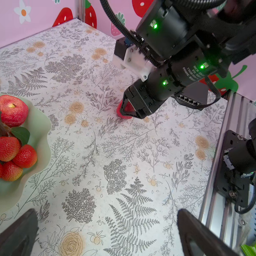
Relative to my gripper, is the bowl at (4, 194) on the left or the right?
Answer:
Left for the bowl at (4, 194).
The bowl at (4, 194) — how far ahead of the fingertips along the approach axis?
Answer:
About 0.117 meters, forward only.
